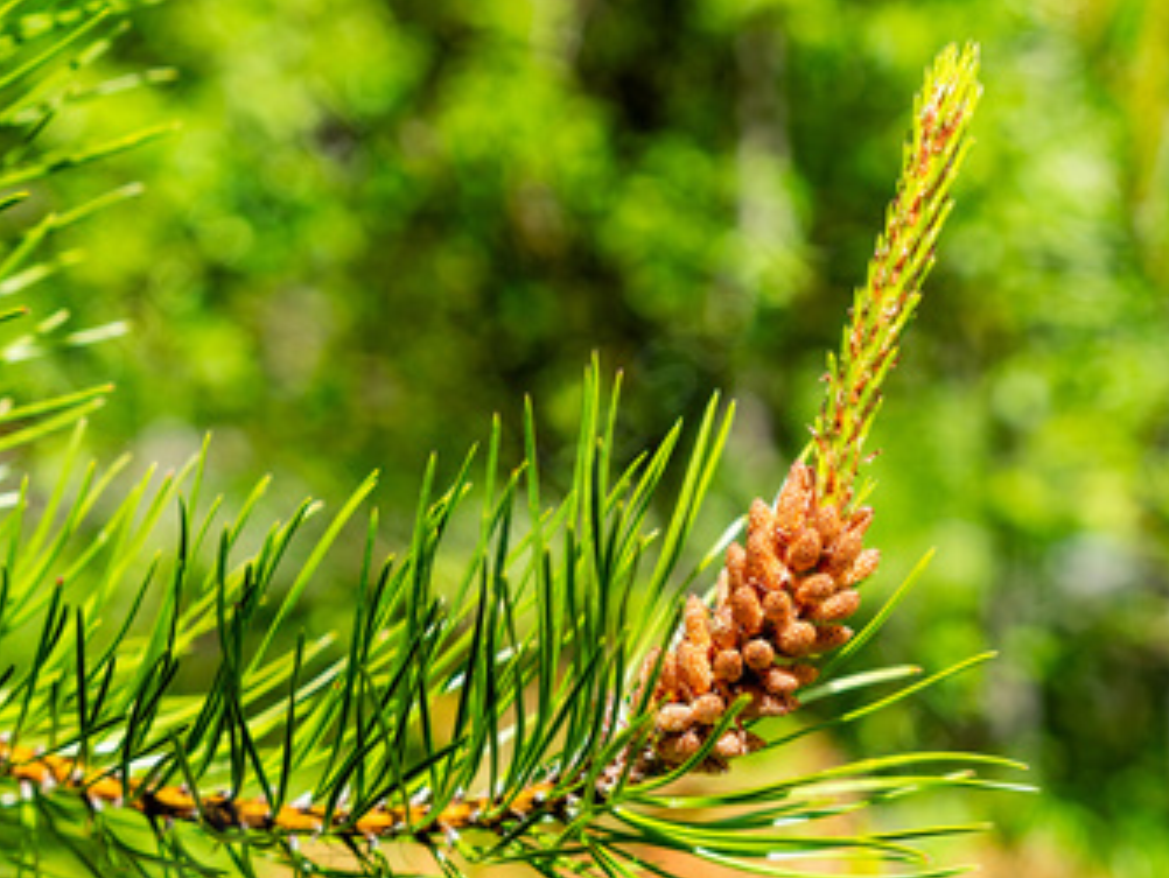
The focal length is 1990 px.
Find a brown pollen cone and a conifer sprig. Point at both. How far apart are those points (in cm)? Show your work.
Brown pollen cone: at (764, 624), depth ≈ 26.3 cm
Conifer sprig: at (813, 501), depth ≈ 26.2 cm
Difference in the image plane ≈ 1.7 cm
Depth difference = 26.3 - 26.2 = 0.1 cm
Straight-line distance = √(difference in the image plane² + depth difference²) = √(1.7² + 0.1²) = 1.7 cm
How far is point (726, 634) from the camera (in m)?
0.264
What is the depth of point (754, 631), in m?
0.262
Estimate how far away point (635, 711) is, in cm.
26.8
